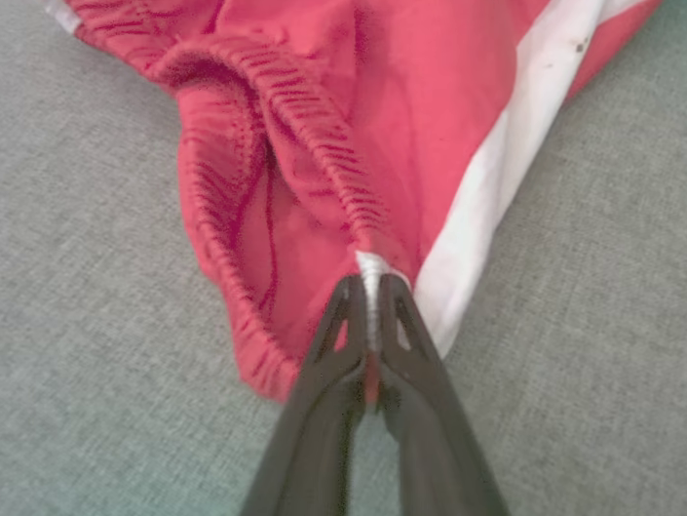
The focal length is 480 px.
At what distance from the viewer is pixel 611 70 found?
149mm

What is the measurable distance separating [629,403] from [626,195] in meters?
0.057

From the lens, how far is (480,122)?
0.119 m

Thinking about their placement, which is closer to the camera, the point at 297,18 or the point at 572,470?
the point at 572,470

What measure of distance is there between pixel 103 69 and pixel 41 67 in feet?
0.084

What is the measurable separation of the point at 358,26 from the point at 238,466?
118 millimetres

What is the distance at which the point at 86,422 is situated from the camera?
0.107m

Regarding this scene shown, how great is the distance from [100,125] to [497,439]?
0.144 m

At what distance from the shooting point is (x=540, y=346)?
108 millimetres

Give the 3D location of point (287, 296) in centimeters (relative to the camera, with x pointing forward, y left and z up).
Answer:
(11.6, 1.3, -0.9)

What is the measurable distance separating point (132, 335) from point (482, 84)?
0.351ft

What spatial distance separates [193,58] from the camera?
121mm

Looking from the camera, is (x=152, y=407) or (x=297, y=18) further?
(x=297, y=18)

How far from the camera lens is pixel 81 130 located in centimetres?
15.1

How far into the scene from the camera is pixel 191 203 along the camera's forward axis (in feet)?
0.377

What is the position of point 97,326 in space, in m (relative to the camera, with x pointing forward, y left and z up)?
(0.117, 0.059, -0.016)

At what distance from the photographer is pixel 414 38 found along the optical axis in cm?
12.8

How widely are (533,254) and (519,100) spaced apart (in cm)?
4.4

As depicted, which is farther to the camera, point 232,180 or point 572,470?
point 232,180

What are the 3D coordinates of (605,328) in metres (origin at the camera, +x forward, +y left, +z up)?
(0.110, -0.062, -0.017)

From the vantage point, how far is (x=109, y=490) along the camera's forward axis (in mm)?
100
